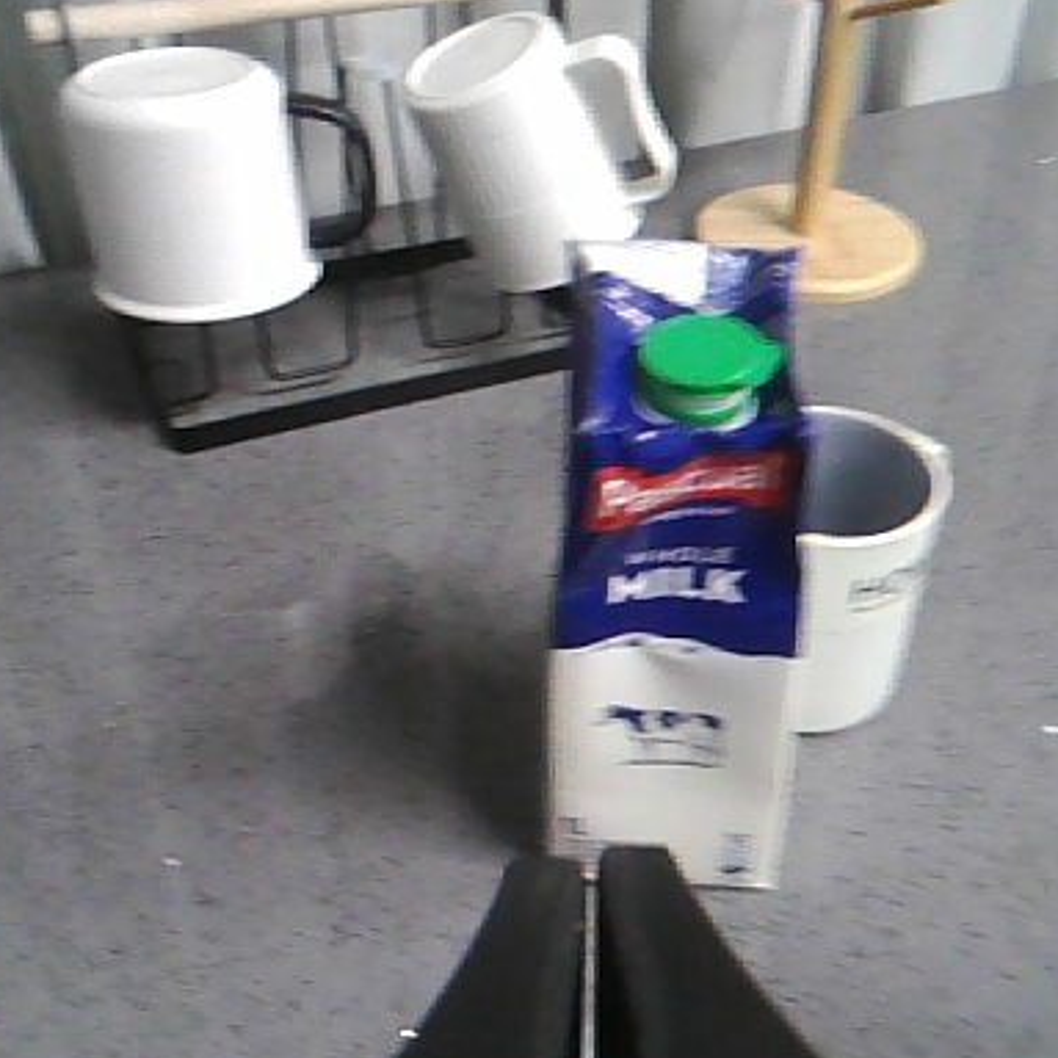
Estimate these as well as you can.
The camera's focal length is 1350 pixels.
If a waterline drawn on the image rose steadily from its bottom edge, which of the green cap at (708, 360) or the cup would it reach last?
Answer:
the cup
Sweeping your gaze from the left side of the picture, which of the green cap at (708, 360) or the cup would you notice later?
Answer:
the green cap
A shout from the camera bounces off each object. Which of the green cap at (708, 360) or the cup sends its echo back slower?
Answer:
the cup
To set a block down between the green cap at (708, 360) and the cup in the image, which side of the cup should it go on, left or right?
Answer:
right
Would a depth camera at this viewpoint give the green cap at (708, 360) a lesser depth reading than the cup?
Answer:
yes
